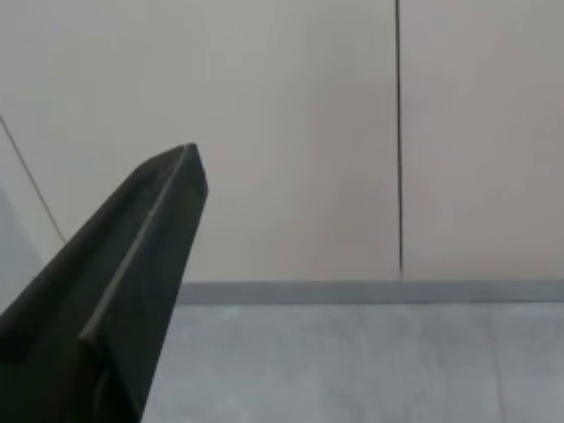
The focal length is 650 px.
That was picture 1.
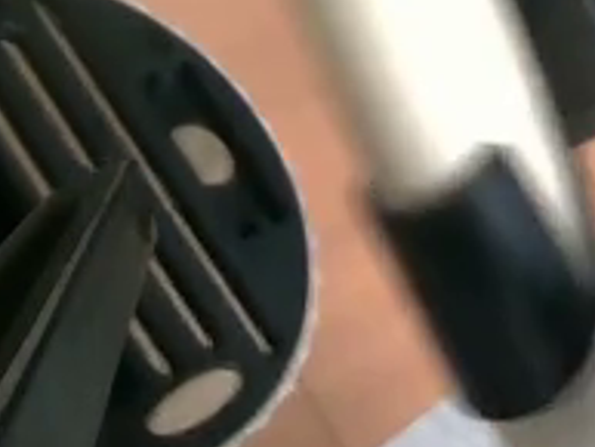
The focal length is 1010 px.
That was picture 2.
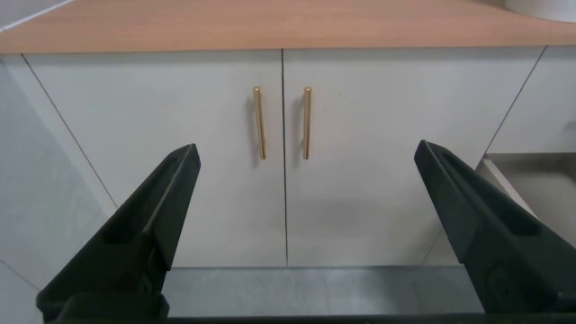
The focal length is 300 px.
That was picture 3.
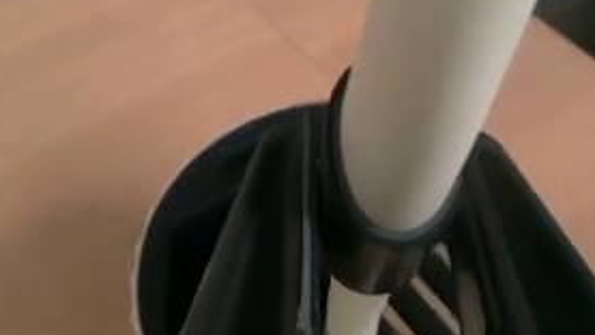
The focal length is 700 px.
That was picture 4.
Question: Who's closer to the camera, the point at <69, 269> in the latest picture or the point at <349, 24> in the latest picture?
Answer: Should be the point at <69, 269> in the latest picture.

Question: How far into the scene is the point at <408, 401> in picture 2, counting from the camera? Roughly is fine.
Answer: That's 55 cm.

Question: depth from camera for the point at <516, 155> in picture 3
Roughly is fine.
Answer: Looks like 62 cm.

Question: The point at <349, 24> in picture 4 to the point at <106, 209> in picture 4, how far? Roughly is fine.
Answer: 27 cm or so.

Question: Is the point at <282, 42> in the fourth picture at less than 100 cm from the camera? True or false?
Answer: True

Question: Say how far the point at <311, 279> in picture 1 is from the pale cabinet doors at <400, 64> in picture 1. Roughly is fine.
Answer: My estimate is 34 cm.

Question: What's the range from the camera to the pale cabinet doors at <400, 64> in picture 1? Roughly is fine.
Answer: Depth: 60 cm.

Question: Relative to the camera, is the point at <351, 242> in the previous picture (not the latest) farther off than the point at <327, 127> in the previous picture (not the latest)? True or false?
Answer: True

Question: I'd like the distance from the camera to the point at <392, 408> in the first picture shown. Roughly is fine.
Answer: 82 cm.

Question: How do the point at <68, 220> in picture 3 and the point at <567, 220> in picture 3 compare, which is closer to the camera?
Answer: Going with the point at <68, 220> in picture 3.

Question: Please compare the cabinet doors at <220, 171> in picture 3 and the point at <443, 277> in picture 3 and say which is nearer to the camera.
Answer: The cabinet doors at <220, 171> in picture 3.

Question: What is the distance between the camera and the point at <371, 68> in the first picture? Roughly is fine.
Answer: That's 61 cm.

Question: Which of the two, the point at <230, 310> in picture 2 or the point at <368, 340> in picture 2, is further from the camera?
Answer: The more distant is the point at <368, 340> in picture 2.

